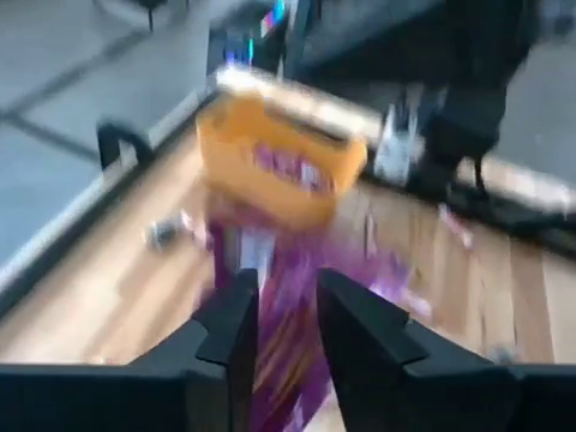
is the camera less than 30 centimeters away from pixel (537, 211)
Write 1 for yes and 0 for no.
0

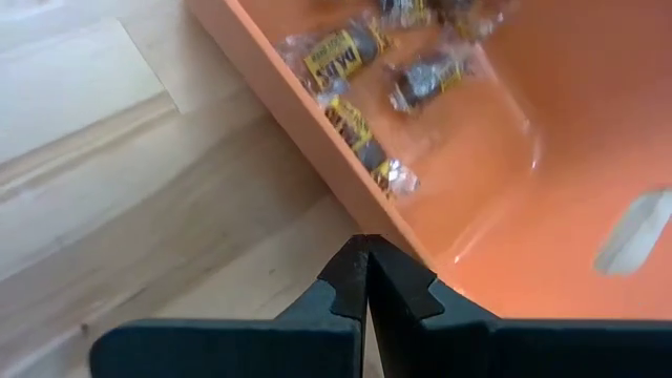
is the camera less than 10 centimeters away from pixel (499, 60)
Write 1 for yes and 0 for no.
0

